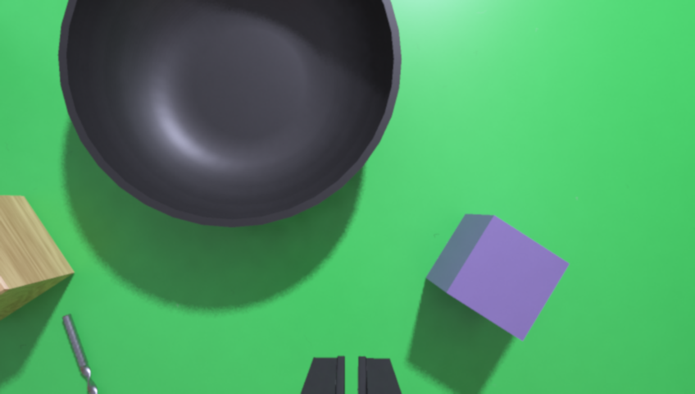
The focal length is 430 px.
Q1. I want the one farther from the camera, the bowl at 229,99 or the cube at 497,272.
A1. The bowl

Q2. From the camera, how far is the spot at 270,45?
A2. 0.196 meters

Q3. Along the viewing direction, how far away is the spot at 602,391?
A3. 0.203 meters

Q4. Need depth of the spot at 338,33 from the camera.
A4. 0.191 meters

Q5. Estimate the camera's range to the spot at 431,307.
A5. 0.200 meters

